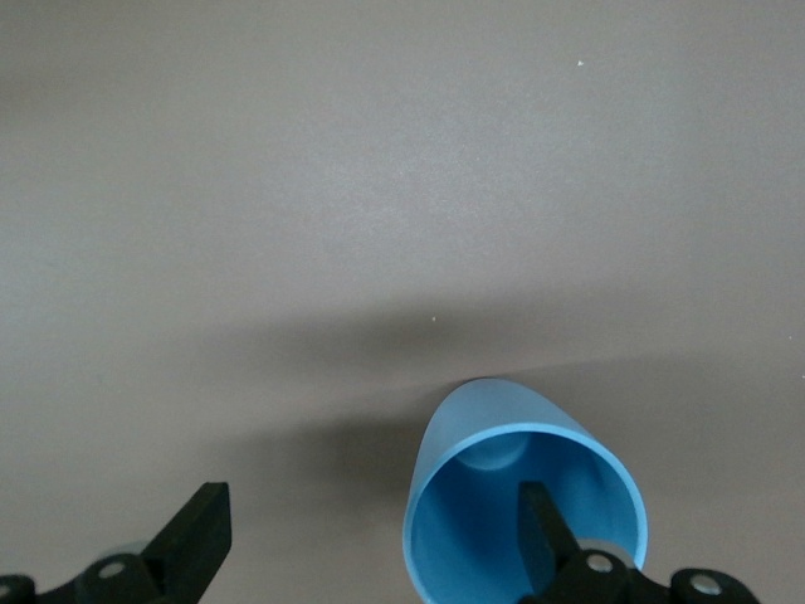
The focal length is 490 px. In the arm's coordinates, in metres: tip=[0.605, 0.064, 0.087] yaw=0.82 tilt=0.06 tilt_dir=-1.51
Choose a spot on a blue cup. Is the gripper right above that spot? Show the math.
Blue cup: at (472, 519)
Where the gripper would land: (395, 397)
Gap right in the image ≈ 0.038 m
Gap up in the image ≈ -0.049 m
Image right, in the arm's axes = (cos(yaw), sin(yaw)) = (cos(0.82), sin(0.82)) = (0.682, 0.731)
Image up, in the arm's axes = (-sin(yaw), cos(yaw)) = (-0.731, 0.682)
Move = gap right * image right + gap up * image up = 0.038 * (0.682, 0.731) + (-0.049) * (-0.731, 0.682) = (0.062, -0.006) m
Goal = tip + move = (0.605, 0.064) + (0.062, -0.006) = (0.667, 0.058) m
Distance to move = sqrt(0.062^2 + (-0.006)^2) = 0.062 m
Lined up (within 0.02 m)? 0.062 >= 0.02, so no
